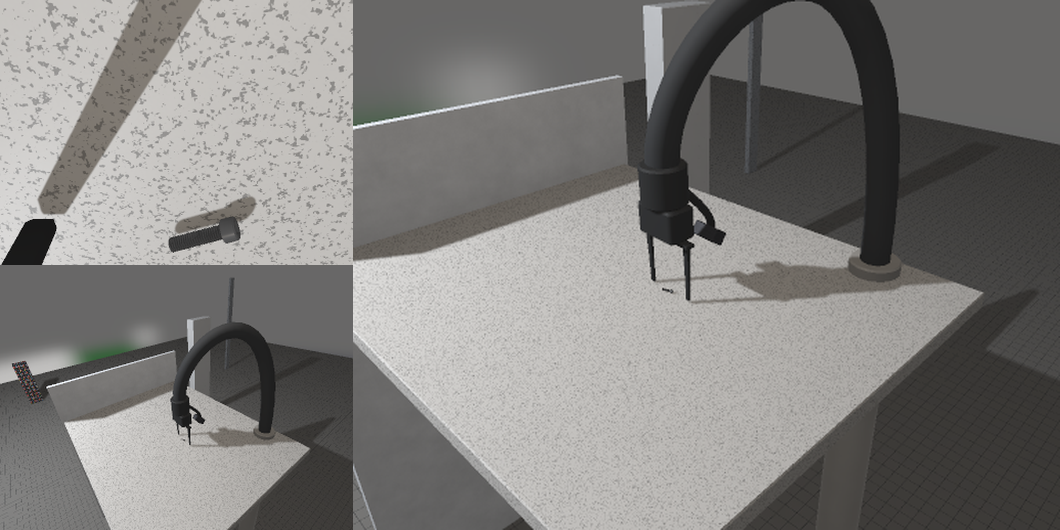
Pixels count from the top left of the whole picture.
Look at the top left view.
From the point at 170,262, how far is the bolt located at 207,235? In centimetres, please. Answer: 2.1 cm
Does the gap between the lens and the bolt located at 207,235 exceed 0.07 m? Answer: yes
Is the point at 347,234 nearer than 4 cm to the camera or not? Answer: no
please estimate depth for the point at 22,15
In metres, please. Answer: 0.071 m
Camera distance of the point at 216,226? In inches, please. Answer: 3.9 in
